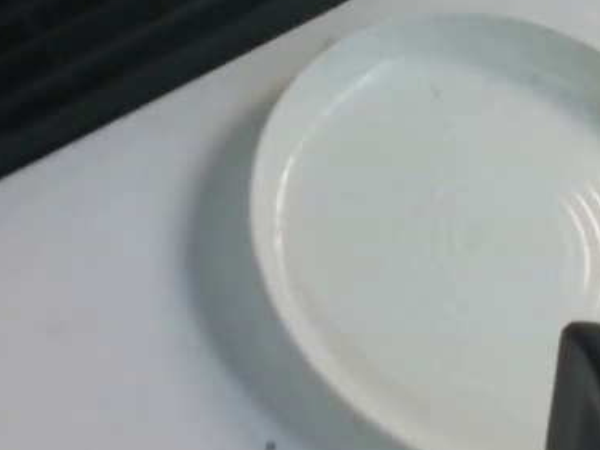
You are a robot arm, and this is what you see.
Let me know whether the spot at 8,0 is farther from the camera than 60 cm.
no
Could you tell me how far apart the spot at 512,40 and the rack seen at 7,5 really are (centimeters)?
20.6
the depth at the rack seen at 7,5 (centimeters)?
36.8
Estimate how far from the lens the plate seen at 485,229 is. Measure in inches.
14.9
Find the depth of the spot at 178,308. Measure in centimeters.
34.5
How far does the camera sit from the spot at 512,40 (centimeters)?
40.8
